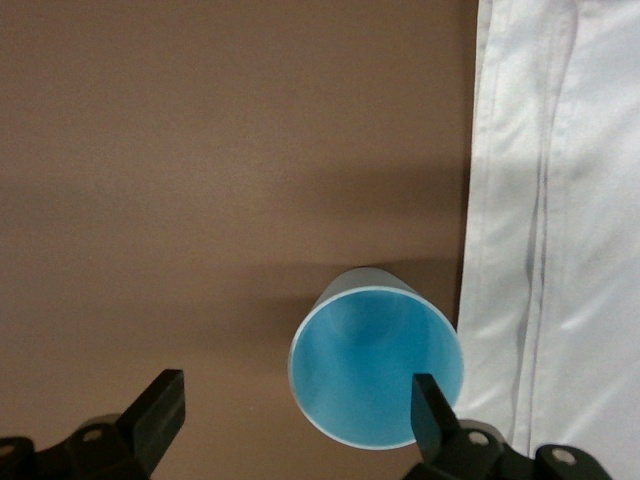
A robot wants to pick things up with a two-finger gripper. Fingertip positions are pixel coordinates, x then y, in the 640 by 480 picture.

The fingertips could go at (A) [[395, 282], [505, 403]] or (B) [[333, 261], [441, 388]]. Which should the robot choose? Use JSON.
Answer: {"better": "B", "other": "finger_hits_object"}

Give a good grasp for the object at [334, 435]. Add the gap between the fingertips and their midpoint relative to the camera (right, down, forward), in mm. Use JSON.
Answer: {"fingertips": [[285, 353], [459, 331]], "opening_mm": 90, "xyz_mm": [25, 51, 199]}

